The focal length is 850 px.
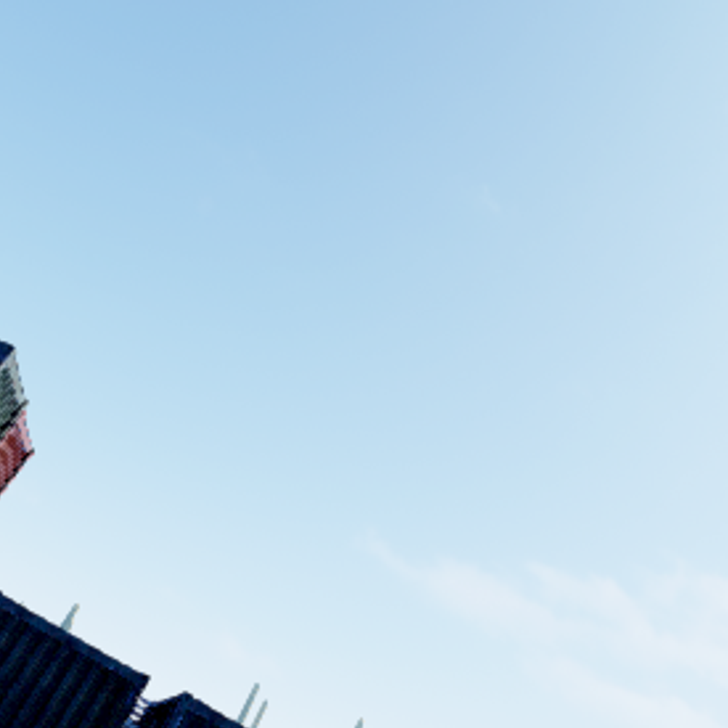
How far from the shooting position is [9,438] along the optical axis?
1609 cm

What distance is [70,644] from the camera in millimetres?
12734

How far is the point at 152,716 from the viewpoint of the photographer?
1563 cm

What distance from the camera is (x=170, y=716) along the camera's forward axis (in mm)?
12439

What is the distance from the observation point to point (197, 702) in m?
12.5

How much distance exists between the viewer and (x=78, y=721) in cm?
1262
